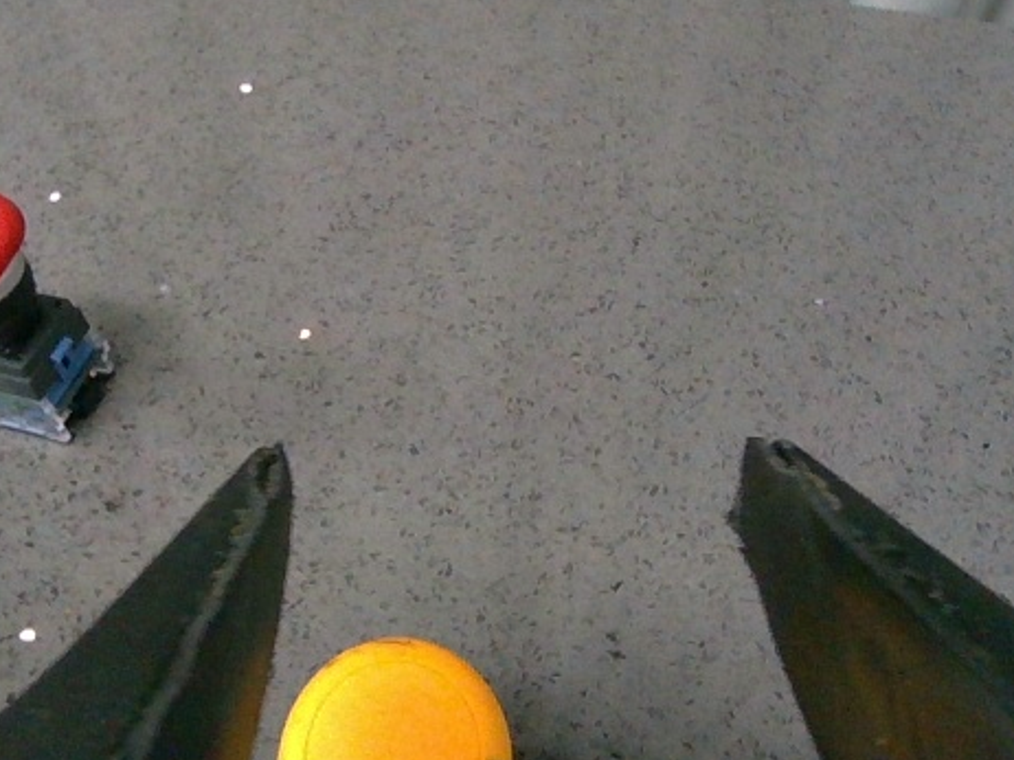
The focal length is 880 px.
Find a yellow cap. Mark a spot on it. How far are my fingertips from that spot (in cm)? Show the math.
Where the fingertips would meet: at (484, 470), depth: about 10.0 cm
Yellow cap: at (398, 714), depth: about 14.5 cm
Forward = object depth - fingertip depth = 14.5 - 10.0 = 4.5 cm
Right of the fingertips: about -1.1 cm
Down from the fingertips: about 5.1 cm
Straight-line distance = sqrt(forward^2 + right^2 + down^2) = sqrt(4.5^2 + (-1.1)^2 + 5.1^2) = 6.9 cm
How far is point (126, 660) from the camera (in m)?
0.066
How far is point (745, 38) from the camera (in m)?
0.410
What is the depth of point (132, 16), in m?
0.447
